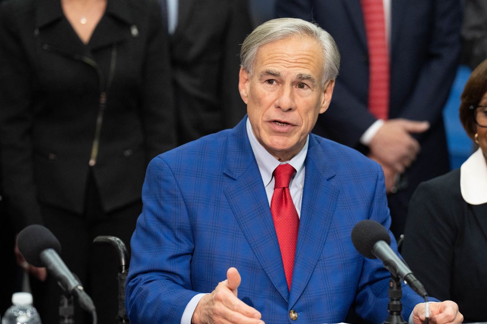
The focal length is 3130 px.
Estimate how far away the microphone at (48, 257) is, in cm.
531.4
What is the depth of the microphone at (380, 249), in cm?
540.6
